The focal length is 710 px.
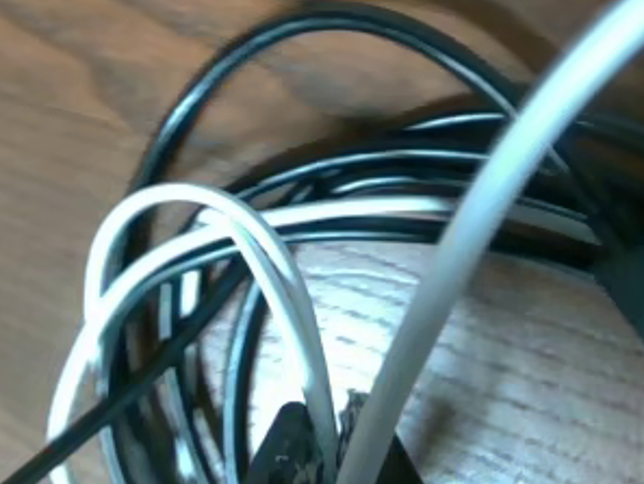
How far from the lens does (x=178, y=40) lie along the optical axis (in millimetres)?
141

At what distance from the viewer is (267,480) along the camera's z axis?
7.2cm

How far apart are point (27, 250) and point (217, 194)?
0.211ft

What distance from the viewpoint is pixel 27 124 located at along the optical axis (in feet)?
0.512

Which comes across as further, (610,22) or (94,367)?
(94,367)

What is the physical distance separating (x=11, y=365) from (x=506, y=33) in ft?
0.440

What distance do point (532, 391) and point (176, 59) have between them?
0.308 feet

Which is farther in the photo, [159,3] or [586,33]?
[159,3]

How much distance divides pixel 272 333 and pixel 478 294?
4.2 cm

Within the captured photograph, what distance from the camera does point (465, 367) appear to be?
0.132 metres

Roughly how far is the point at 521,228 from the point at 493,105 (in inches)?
0.88

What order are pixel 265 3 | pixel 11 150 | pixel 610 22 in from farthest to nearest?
pixel 11 150 → pixel 265 3 → pixel 610 22

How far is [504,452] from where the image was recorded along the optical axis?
0.435 ft

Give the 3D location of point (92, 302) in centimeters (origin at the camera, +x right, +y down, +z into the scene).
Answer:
(-5.0, 1.3, 15.2)

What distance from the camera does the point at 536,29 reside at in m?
0.118

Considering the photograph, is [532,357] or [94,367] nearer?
[532,357]

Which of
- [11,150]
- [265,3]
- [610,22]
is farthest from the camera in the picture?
[11,150]

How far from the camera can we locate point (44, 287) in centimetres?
16.2

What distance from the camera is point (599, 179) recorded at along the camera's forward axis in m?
0.114

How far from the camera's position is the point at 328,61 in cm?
13.1

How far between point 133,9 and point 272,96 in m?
0.036

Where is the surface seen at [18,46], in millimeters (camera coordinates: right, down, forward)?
(-68, -44, 153)

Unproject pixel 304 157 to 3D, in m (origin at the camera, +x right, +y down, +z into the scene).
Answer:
(-0.003, -0.016, 0.136)
